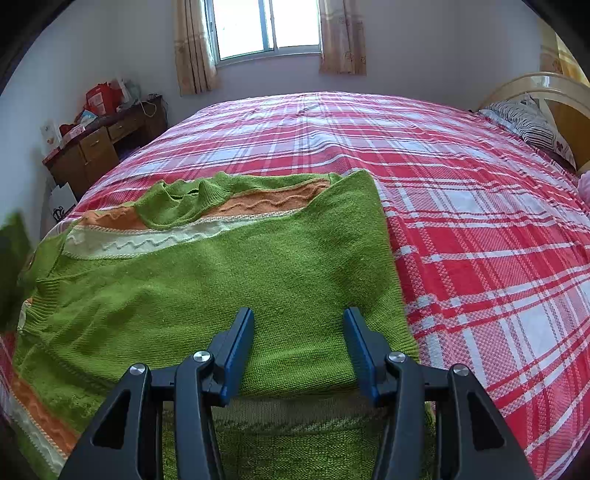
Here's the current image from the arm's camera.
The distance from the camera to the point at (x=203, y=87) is 1469mm.
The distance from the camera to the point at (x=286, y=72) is 1495mm.
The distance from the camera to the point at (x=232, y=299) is 131mm.
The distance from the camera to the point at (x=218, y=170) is 292mm.
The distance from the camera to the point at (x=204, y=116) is 723mm.
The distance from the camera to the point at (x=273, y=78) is 1538mm.
